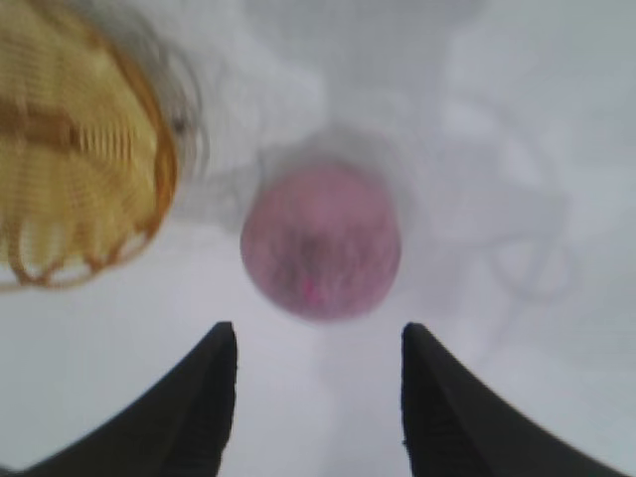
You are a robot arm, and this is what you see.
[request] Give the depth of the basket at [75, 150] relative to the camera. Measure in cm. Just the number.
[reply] 20.6
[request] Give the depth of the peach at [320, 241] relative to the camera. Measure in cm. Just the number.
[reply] 18.7
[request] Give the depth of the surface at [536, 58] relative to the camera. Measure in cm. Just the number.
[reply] 19.3
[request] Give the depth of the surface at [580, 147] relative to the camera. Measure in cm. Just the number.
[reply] 20.2
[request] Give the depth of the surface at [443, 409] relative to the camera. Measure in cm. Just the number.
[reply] 8.9
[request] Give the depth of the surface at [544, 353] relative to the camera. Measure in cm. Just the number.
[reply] 25.1
